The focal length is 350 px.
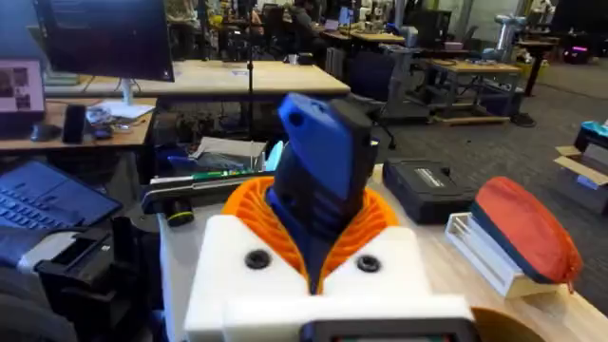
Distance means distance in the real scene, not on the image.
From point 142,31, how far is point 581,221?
3.08 meters

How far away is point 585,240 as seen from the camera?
234.7cm

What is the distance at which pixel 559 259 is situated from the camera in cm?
53.1

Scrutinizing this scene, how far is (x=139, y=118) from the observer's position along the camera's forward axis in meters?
1.54

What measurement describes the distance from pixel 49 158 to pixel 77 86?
0.89 m

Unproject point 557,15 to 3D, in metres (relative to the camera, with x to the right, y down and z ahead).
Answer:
(4.242, -2.562, 5.904)

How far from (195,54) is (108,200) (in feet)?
12.71

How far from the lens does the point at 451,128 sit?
4292 mm

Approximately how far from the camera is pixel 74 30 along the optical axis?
1.49 meters

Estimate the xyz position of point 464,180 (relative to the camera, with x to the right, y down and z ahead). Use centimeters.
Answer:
(137.5, 12.6, 306.4)

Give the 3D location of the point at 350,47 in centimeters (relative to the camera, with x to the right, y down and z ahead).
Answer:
(56.5, -160.2, 468.1)

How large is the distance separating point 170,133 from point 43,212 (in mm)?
2348

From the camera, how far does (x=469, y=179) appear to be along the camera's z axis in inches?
120.89

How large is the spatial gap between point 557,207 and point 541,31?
470.9 centimetres

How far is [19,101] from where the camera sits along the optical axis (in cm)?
146.0

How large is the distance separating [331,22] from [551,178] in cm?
345.6

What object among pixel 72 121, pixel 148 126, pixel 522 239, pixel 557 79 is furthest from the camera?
pixel 557 79

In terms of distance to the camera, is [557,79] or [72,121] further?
[557,79]

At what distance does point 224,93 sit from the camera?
212.0 centimetres

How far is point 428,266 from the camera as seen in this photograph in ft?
2.16

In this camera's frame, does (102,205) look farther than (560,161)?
No

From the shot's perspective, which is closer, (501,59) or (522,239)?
(522,239)

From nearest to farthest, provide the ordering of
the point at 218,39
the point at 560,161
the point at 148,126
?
the point at 148,126 < the point at 560,161 < the point at 218,39
